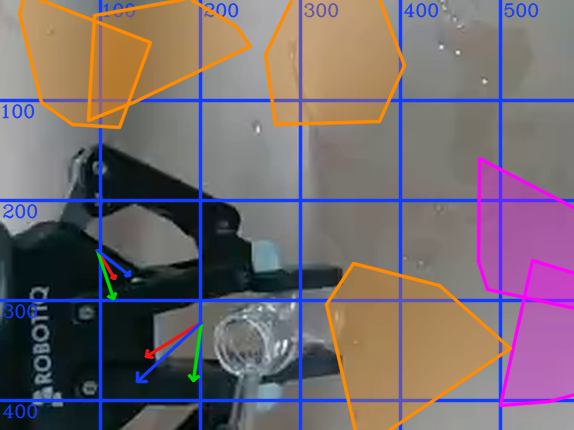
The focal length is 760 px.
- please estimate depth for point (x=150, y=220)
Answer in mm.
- ~503mm
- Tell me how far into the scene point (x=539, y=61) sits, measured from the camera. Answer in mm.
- ~381mm
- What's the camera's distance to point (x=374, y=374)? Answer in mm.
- ~434mm
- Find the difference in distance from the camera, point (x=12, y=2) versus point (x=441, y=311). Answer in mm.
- ~135mm
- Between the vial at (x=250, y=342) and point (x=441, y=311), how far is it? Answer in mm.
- ~181mm
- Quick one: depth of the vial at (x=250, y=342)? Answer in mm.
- ~259mm
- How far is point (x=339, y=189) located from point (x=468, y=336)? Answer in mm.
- ~109mm
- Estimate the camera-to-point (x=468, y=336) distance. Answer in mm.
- ~406mm
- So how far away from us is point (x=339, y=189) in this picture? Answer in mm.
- ~436mm
